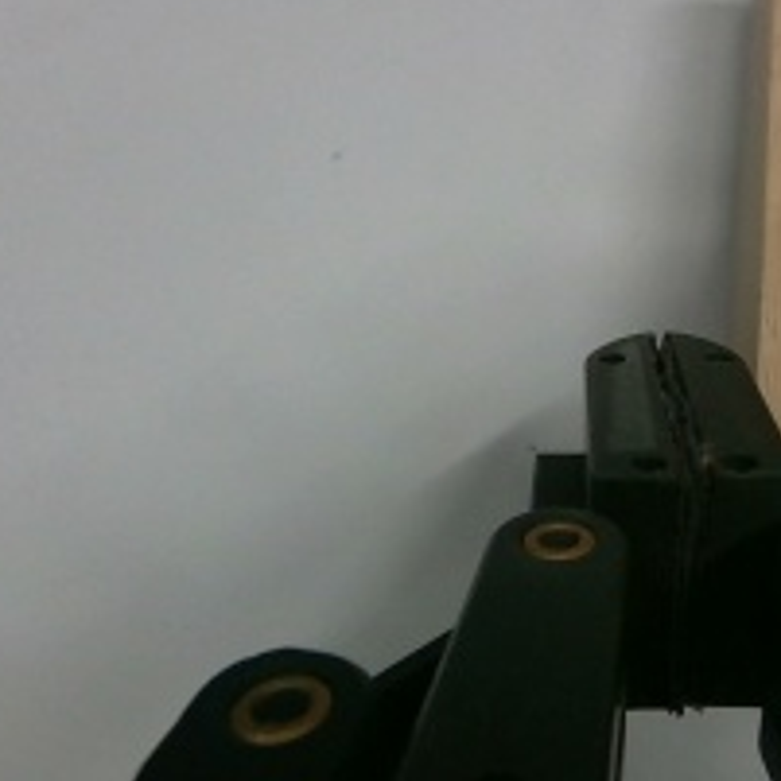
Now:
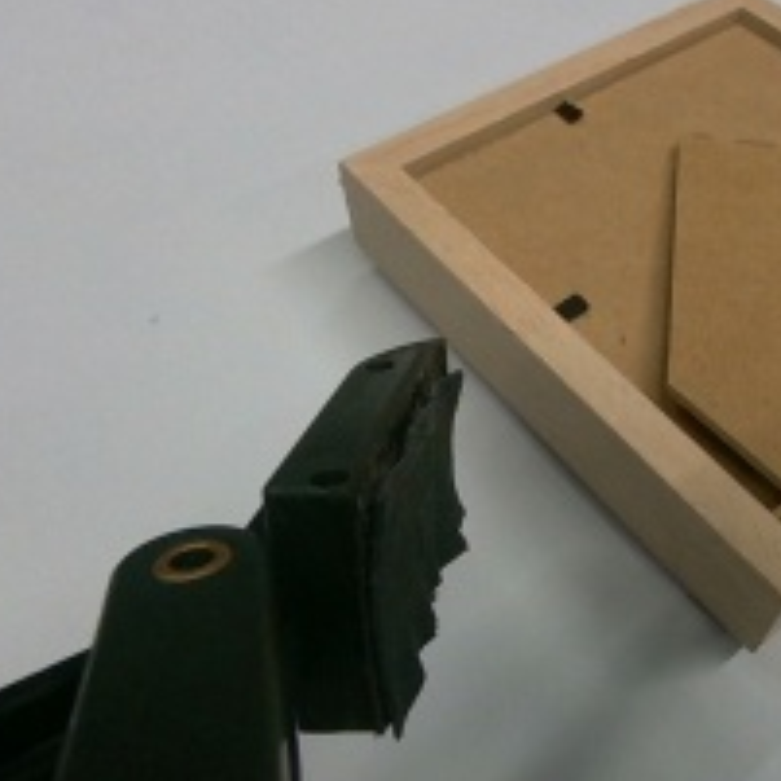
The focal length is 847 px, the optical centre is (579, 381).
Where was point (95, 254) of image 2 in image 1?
[248, 83]
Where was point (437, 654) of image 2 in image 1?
hidden
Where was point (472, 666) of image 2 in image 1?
hidden
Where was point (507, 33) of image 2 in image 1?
out of view
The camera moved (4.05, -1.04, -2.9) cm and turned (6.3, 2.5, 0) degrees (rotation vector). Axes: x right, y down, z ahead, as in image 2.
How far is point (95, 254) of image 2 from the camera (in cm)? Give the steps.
In image 1: (248, 83)
Lens distortion: small
Without the rotation = (248, 83) rotated by (-6.3, -2.5, 0) degrees = (216, 180)
Parallax in x = 216 − 95 = 121 px
Pixels from centre = 216 − 579 = -363 px
Depth = (focal length × move right − pixels from centre × move ahead) ÷ parallax = (847 × 4.05 − (-363) × (-2.9)) ÷ 121 = (3430.35 − 1052.7) ÷ 121 = 2377.65 ÷ 121 = 19.7 cm
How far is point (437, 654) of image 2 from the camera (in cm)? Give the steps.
In image 1: hidden, so can't triangulate
Depth ≈ 14.4 cm
